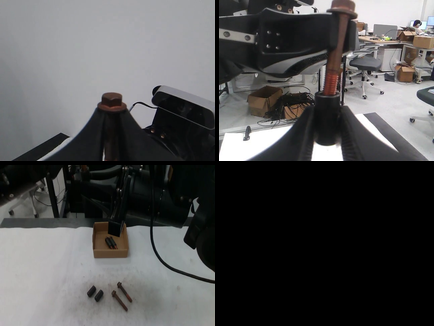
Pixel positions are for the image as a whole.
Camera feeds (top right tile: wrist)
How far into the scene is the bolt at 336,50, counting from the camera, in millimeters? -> 103 mm, roughly.
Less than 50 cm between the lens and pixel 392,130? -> No
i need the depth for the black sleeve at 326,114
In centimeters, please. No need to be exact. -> The camera is 10 cm from the black sleeve at 326,114.
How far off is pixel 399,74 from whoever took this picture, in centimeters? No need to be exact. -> It's 325 cm away.
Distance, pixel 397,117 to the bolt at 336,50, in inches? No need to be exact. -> Looks like 88 in.
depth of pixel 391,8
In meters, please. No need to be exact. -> The camera is 4.44 m from pixel 391,8.
